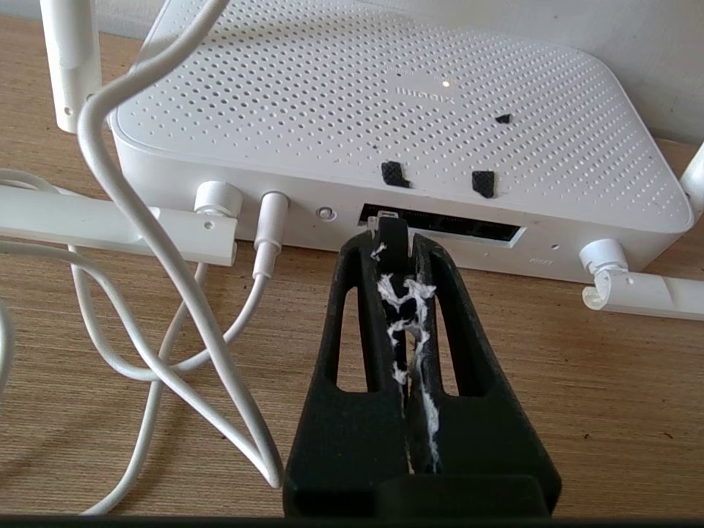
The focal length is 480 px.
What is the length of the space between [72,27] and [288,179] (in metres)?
0.082

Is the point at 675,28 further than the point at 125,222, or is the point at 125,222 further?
the point at 675,28

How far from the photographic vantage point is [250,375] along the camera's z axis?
0.144m

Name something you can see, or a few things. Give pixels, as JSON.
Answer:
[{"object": "ethernet cable", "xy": [392, 233]}]

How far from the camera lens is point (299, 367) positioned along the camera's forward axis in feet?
0.488

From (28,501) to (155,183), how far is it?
0.302 feet

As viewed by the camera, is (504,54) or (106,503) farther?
(504,54)

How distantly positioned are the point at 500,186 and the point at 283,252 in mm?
79

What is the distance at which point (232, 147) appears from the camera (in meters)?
0.148

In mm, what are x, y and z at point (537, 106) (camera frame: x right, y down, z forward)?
(75, -64, 193)

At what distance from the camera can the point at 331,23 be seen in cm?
20.1

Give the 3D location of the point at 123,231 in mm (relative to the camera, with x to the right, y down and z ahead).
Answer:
(-65, -9, 135)

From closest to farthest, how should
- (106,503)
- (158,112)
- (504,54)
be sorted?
1. (106,503)
2. (158,112)
3. (504,54)

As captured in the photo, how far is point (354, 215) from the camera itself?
0.160 meters

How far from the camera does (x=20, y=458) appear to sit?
0.391 ft

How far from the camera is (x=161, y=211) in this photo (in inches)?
5.50

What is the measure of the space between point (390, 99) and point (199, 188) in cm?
7.7

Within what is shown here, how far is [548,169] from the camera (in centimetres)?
17.1
